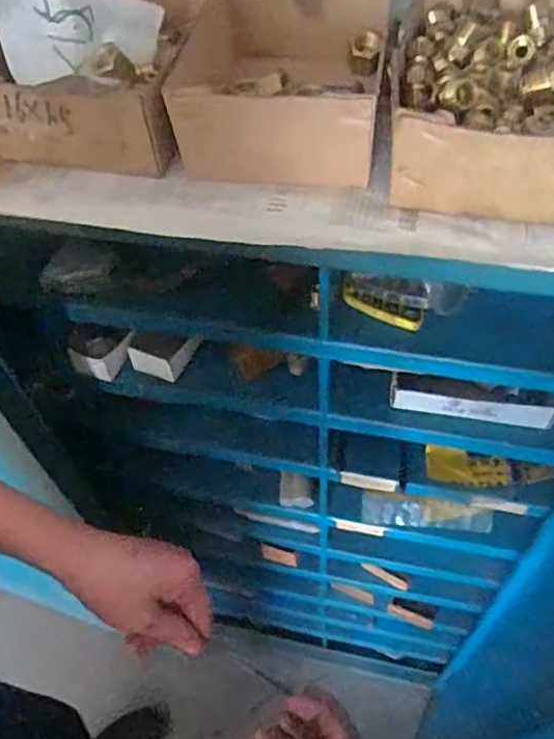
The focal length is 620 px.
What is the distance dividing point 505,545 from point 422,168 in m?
0.505

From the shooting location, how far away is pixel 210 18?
462mm

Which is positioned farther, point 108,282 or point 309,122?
point 108,282

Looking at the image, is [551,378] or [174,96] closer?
[174,96]

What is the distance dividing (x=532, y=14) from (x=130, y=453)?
1.743 feet

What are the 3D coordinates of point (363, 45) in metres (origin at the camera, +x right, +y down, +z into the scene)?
(0.062, -0.227, 0.459)

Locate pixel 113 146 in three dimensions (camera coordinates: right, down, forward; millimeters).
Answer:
(-101, -137, 401)

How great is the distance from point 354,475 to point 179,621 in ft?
0.876

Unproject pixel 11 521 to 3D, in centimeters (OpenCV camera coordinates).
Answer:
(-16.7, 9.6, 38.6)

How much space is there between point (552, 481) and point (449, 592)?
0.301 meters

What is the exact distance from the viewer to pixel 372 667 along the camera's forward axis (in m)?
1.209

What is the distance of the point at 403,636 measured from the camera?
3.469 ft

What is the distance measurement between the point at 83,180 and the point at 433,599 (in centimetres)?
72.8

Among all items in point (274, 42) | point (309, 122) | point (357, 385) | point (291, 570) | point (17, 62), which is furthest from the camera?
point (291, 570)

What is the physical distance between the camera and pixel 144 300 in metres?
0.520

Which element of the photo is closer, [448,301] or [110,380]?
[448,301]

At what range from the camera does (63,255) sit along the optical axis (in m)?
0.512

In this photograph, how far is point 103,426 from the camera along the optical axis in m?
0.640

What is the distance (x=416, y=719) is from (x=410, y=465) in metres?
0.799

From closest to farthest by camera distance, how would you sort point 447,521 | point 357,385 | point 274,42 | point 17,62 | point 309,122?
point 309,122, point 17,62, point 274,42, point 357,385, point 447,521

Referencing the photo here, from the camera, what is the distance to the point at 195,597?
41.9cm

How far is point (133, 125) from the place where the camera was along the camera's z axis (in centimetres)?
38.4

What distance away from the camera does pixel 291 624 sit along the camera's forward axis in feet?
3.840
